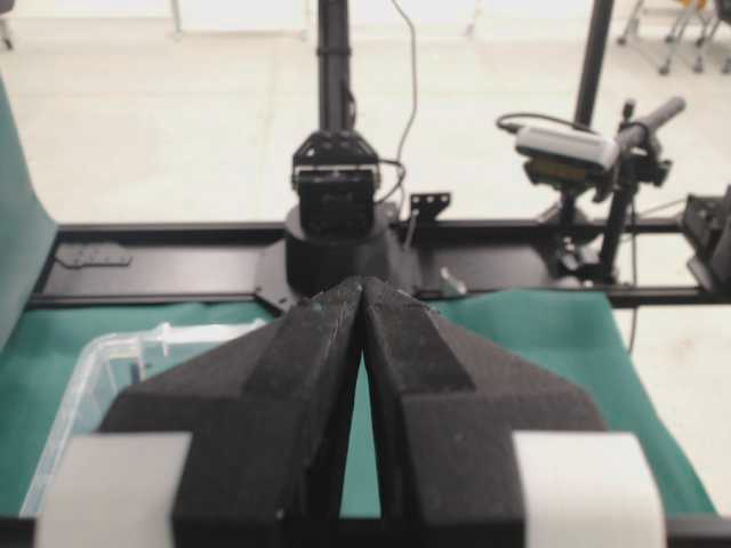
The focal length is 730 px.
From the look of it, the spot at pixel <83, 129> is 2.52 metres from the camera.
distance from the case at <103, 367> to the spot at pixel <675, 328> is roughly 1.53 metres
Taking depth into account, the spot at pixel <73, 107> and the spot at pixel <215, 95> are 0.52 metres apart.
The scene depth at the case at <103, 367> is 0.55 metres.
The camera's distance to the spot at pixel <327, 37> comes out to 0.75 metres.
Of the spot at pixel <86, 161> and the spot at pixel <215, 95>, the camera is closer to the spot at pixel <86, 161>.
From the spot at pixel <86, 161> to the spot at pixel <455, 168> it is 1.19 metres.
